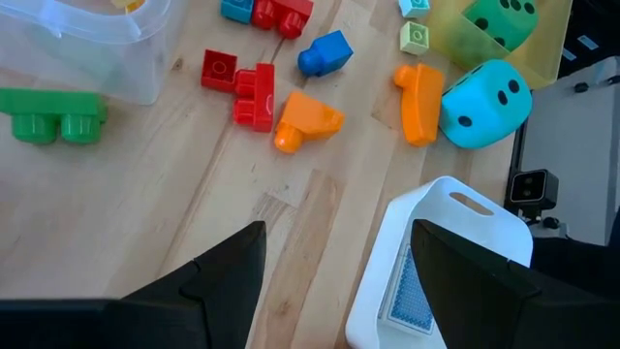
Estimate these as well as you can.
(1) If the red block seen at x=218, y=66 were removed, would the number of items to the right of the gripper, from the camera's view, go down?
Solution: no
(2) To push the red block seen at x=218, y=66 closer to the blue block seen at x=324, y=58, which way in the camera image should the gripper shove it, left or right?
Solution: right
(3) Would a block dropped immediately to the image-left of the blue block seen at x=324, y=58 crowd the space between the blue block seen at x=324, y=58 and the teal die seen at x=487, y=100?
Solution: no
